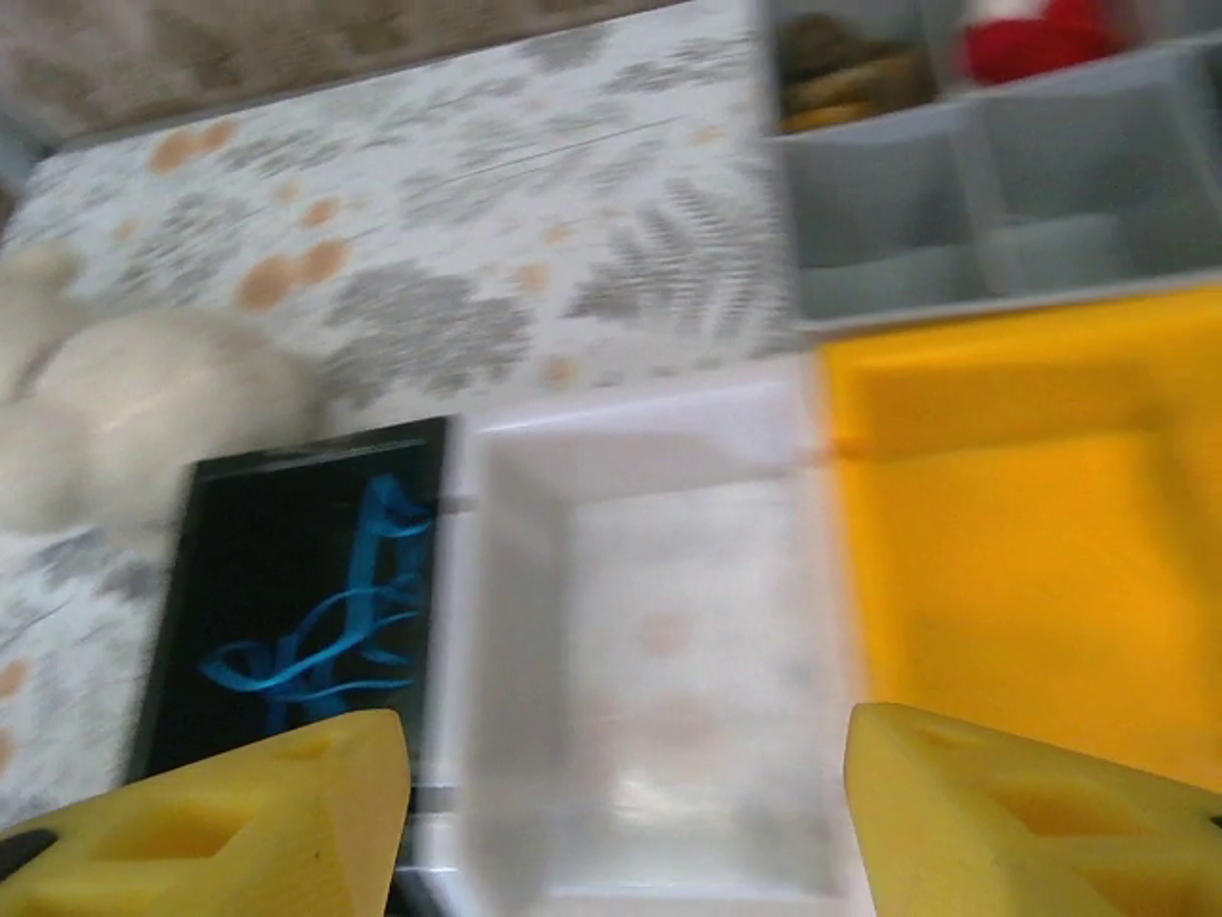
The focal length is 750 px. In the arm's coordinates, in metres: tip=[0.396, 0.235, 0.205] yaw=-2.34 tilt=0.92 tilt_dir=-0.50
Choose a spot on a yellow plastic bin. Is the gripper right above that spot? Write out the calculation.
Yellow plastic bin: at (1028, 459)
Where the gripper would land: (802, 780)
Gap right in the picture ≈ 0.092 m
Gap up in the picture ≈ 0.103 m
Picture right, in the arm's axes = (cos(yaw), sin(yaw)) = (cos(-2.34), sin(-2.34)) = (-0.696, -0.718)
Picture up, in the arm's axes = (-sin(yaw), cos(yaw)) = (0.718, -0.696)
Move = gap right * picture right + gap up * picture up = 0.092 * (-0.696, -0.718) + 0.103 * (0.718, -0.696) = (0.010, -0.138) m
Target = tip + move = (0.396, 0.235) + (0.010, -0.138) = (0.406, 0.097) m
Length of the move = sqrt(0.010^2 + (-0.138)^2) = 0.138 m
Lined up (within 0.02 m)? 0.138 >= 0.02, so no
